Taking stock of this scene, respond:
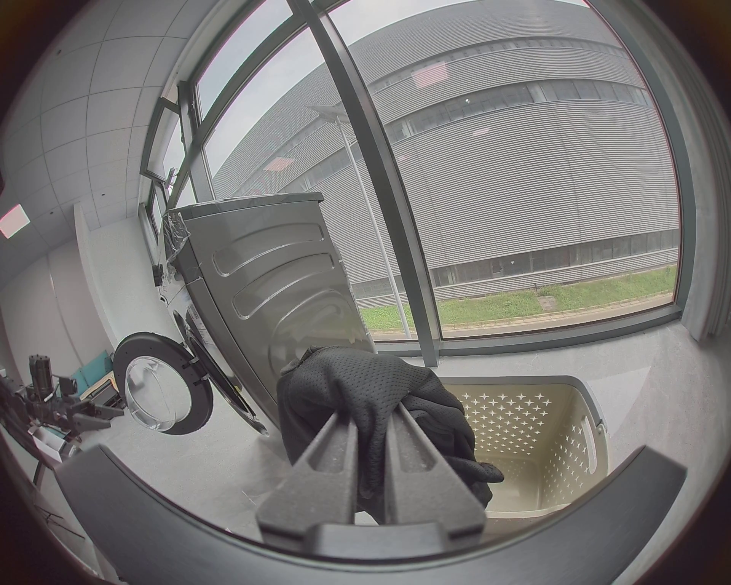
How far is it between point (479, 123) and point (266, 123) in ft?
3.829

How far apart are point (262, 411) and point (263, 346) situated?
0.128m

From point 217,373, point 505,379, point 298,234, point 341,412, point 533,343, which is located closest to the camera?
point 341,412

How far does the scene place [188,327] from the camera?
413mm

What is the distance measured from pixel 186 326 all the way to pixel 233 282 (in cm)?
33.6

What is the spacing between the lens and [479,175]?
2.009ft

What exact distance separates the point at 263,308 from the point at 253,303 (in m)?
0.022

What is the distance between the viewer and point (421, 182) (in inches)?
27.70

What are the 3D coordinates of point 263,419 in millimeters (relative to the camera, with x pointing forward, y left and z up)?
(346, 219, -271)

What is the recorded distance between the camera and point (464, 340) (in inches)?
35.27

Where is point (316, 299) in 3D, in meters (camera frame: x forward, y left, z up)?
(0.467, 0.119, -0.019)

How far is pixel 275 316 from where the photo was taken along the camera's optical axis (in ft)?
1.200

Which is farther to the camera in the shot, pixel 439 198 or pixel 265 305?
pixel 439 198

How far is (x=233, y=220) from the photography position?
30.7 cm

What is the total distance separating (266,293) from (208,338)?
0.134 metres

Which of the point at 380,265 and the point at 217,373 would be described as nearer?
the point at 217,373

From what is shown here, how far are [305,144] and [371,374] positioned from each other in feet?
3.820

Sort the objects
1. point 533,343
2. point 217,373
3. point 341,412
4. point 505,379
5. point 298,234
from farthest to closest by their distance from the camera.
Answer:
point 533,343 > point 217,373 > point 298,234 > point 505,379 > point 341,412

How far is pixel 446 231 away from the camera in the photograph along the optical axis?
74.7 cm

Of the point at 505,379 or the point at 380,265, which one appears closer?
the point at 505,379

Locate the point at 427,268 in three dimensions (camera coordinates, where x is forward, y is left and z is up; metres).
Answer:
(0.847, -0.269, 0.102)

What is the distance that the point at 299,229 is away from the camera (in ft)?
1.465

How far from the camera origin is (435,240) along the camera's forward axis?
2.553ft
